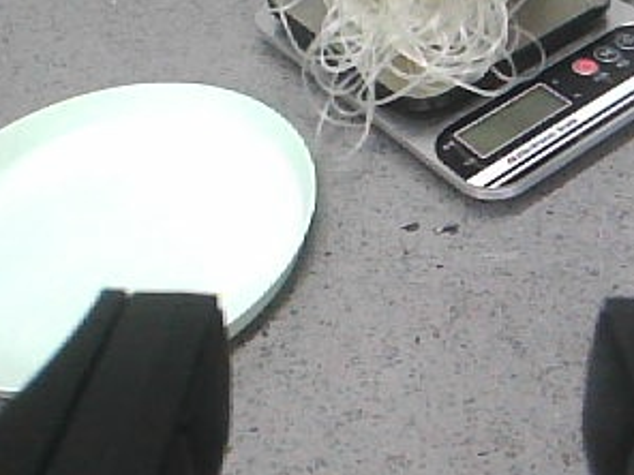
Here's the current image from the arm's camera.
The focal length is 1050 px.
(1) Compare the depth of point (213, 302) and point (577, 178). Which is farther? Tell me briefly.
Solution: Farther: point (577, 178)
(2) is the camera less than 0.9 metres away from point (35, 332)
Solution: yes
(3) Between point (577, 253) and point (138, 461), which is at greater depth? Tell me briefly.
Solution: Farther: point (577, 253)
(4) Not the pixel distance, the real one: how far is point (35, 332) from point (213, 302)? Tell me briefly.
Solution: Around 0.348 metres.
